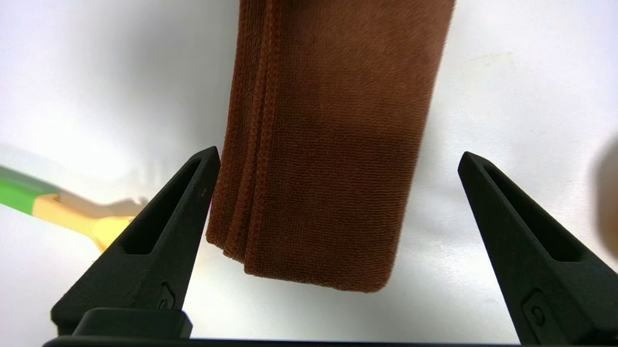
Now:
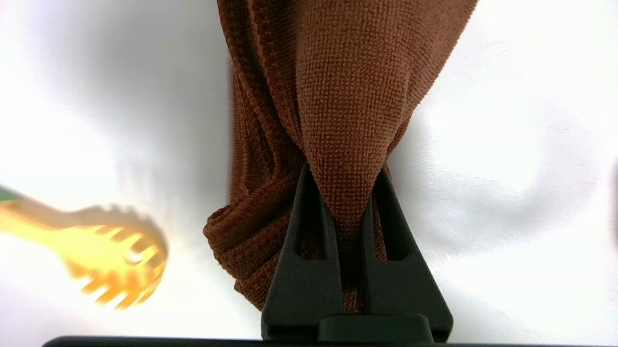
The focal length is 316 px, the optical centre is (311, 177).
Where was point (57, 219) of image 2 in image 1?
[93, 210]
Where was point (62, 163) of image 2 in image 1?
[97, 161]
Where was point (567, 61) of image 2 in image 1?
[545, 73]
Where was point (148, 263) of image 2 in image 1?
hidden
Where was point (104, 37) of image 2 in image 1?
[138, 51]
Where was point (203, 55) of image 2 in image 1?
[224, 66]
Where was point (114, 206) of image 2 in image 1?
[142, 199]
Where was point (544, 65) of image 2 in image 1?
[525, 76]
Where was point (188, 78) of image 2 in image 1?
[210, 86]
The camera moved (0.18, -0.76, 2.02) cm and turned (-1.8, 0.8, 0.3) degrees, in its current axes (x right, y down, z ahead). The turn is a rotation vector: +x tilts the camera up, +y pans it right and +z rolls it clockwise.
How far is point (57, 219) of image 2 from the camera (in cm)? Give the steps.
In image 1: (93, 210)
Lens distortion: small
Corrected for the turn = (93, 210) rotated by (1.8, -0.8, -0.3) degrees = (87, 201)
Shift in x = 87 - 57 = 30 px
Pixels from centre = 87 - 311 = -224 px
Depth = (focal length * move right - pixels from centre * move ahead) / shift = (316 * 0.18 - (-224) * 2.02) / 30 = (56.88 - (-452.48)) / 30 = 509.36 / 30 = 17.0 cm
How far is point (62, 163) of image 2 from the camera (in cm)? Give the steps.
In image 1: (97, 161)
Lens distortion: small
Corrected for the turn = (97, 161) rotated by (1.8, -0.8, -0.3) degrees = (90, 152)
Shift in x = 90 - 62 = 28 px
Pixels from centre = 90 - 311 = -221 px
Depth = (focal length * move right - pixels from centre * move ahead) / shift = (316 * 0.18 - (-221) * 2.02) / 28 = (56.88 - (-446.42)) / 28 = 503.3 / 28 = 18.0 cm
